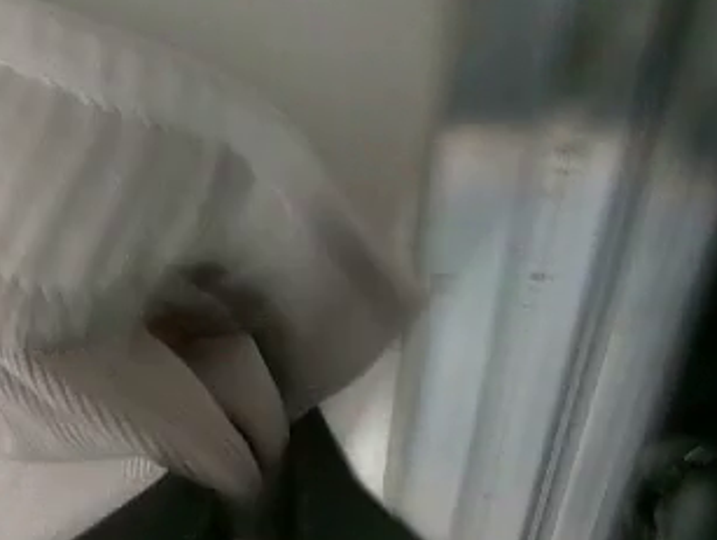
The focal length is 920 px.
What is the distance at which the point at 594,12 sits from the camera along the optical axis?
16.3cm

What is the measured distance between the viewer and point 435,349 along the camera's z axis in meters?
0.202

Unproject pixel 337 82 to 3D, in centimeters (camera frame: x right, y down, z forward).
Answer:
(-0.4, -3.4, 17.1)

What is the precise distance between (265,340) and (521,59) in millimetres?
68

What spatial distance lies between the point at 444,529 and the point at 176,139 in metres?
0.132

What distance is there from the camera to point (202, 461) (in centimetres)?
11.4

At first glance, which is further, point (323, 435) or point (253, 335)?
point (253, 335)

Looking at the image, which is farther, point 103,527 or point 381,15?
point 381,15

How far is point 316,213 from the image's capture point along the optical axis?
0.145 m

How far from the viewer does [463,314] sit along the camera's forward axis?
0.647 ft

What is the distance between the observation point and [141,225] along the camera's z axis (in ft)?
0.459

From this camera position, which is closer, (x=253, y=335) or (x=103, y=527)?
(x=103, y=527)

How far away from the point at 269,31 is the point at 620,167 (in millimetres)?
70

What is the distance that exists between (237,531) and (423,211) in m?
0.084

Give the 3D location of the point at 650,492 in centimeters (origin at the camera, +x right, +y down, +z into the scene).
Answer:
(6.1, 4.7, 19.3)

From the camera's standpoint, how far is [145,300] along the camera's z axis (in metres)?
0.143

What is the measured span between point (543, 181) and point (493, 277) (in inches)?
0.93

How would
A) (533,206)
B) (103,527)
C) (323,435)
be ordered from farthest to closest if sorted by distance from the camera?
(533,206), (323,435), (103,527)

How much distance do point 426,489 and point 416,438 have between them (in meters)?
0.016

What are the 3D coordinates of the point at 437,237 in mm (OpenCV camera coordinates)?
(16, -6, 187)

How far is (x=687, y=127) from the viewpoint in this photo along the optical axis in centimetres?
17.1

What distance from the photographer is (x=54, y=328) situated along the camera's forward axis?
14.0cm

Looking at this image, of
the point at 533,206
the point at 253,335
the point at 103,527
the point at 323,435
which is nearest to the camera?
the point at 103,527
